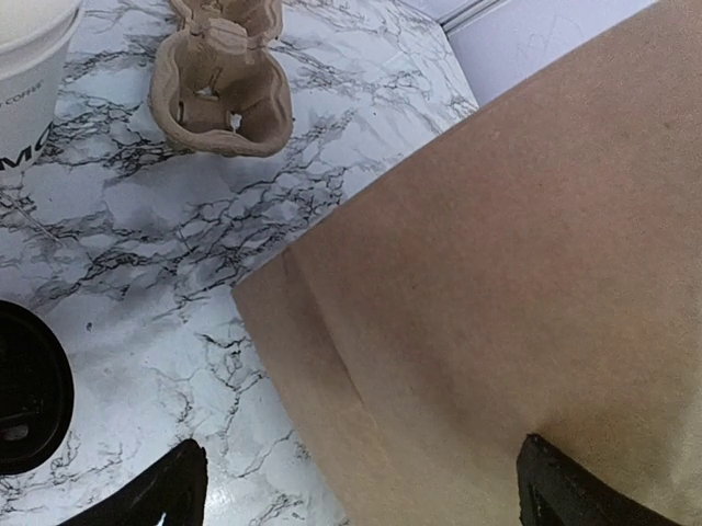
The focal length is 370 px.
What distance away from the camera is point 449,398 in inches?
4.38

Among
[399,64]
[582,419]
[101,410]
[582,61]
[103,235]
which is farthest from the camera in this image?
[399,64]

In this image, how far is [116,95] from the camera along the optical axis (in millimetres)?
208

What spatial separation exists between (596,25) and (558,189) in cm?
72.2

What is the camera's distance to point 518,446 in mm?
95

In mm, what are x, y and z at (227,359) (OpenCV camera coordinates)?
(-87, 60, 232)

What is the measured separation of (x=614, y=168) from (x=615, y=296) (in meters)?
0.028

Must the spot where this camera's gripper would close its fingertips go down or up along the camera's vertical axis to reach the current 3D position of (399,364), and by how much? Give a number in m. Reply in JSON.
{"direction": "up", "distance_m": 0.021}

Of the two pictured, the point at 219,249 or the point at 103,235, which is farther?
the point at 219,249

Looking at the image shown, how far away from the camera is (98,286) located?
18.5 centimetres

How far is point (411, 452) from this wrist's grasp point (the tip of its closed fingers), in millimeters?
45

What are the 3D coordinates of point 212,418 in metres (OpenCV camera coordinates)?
(-0.094, 0.096, 0.214)

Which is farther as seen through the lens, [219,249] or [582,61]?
[219,249]

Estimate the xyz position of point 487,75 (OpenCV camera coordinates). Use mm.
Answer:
(270, -406, 666)

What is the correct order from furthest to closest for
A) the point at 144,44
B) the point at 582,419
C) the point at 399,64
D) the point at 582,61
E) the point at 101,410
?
the point at 399,64 → the point at 144,44 → the point at 101,410 → the point at 582,419 → the point at 582,61

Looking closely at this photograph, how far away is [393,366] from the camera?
0.126 meters

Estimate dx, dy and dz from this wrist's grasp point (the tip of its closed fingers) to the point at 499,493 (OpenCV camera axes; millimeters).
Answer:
(46, 22, 9)

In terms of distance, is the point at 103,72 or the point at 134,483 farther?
the point at 103,72

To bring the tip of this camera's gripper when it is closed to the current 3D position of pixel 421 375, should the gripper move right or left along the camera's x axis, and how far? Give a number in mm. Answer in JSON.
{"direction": "right", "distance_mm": 20}

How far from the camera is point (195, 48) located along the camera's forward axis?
218 mm

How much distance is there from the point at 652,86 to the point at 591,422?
8.1 cm

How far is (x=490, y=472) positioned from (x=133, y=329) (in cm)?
20.3

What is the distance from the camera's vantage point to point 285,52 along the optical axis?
329 millimetres

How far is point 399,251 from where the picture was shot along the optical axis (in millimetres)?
113

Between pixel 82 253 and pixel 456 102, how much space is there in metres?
0.578

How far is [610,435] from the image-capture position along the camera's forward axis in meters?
0.075

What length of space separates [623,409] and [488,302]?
4.7cm
